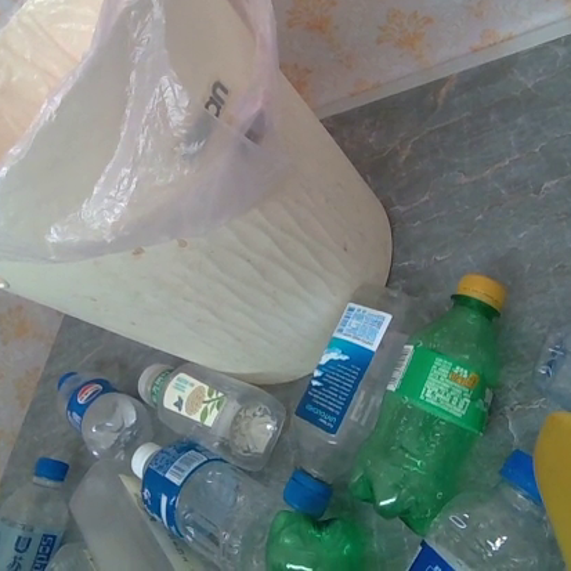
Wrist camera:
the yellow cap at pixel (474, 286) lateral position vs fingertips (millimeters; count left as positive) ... -137
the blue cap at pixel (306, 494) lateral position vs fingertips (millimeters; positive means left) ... -27
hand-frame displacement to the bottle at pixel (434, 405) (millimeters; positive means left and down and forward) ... -100, 156, 172
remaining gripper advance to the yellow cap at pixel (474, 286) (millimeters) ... 232
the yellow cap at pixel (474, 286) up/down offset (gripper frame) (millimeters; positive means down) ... 112
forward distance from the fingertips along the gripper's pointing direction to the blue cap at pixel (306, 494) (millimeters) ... 177
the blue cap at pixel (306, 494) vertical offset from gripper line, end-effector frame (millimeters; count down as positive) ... 238
